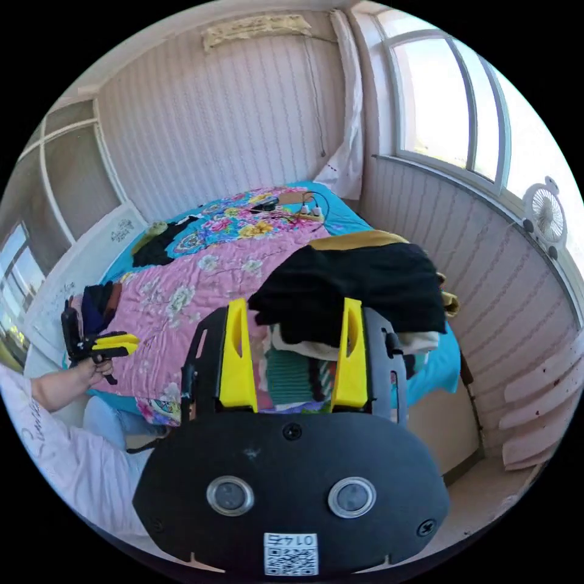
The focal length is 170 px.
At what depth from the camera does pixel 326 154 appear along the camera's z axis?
4.619 ft

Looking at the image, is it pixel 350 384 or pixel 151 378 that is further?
pixel 151 378

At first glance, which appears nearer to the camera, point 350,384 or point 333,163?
point 350,384

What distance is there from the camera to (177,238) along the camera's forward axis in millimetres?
1132

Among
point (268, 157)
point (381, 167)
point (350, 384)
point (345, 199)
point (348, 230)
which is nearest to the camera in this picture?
point (350, 384)

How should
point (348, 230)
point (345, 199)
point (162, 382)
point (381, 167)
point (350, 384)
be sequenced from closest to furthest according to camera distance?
1. point (350, 384)
2. point (162, 382)
3. point (348, 230)
4. point (381, 167)
5. point (345, 199)

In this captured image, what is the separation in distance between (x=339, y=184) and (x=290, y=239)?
1.236m

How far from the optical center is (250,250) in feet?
2.662

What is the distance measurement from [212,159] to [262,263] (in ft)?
5.032

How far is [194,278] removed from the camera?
2.382 feet

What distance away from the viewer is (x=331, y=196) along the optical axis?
3.959 feet

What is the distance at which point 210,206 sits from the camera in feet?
4.942

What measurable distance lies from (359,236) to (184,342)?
0.618 meters

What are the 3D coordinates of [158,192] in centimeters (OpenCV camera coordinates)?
(-154.4, -120.5, 134.8)

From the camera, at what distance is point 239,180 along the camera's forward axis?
1.517 meters

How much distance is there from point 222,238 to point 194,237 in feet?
0.981

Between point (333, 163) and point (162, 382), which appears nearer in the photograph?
point (162, 382)

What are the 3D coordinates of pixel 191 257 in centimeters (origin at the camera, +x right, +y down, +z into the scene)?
(-58.5, -23.8, 86.1)

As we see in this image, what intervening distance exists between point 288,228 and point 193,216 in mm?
1021

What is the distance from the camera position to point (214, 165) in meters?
1.330

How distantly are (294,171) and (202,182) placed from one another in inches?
39.37

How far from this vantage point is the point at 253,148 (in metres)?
1.276

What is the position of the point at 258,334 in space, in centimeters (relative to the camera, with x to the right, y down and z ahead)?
(-10.6, 10.6, 50.0)
